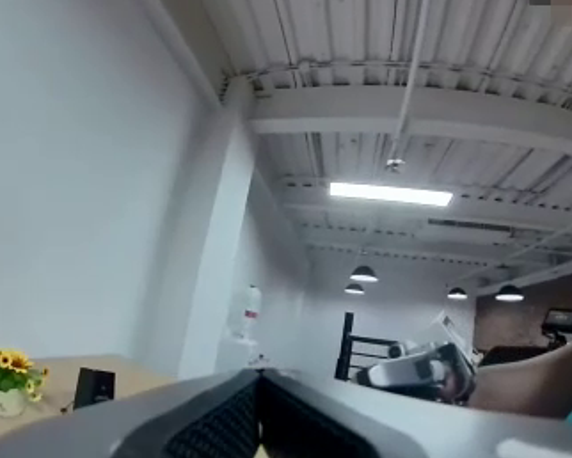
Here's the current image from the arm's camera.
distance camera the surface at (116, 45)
961 millimeters

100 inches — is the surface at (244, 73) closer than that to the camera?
Yes

